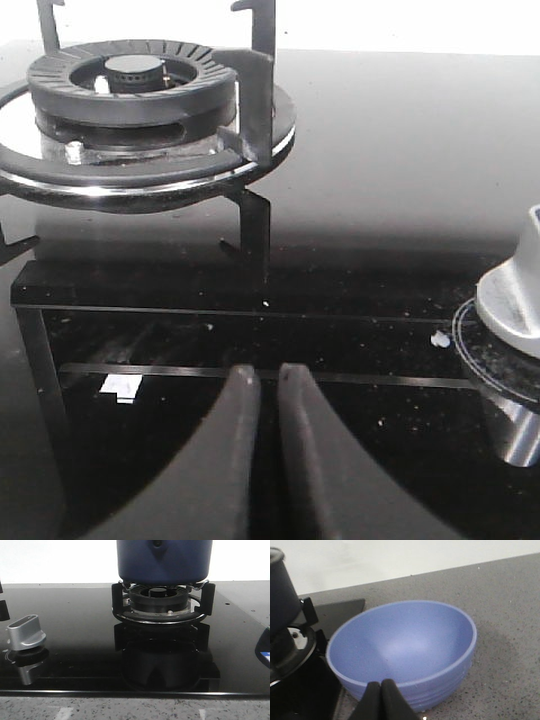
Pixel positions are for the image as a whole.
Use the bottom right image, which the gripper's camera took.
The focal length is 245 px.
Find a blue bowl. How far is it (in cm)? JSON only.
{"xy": [405, 647], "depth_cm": 31.6}
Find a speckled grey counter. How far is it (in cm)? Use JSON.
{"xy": [500, 682], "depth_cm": 26.3}
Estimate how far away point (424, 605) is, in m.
0.303
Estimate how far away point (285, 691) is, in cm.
31.3
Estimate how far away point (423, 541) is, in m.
0.559
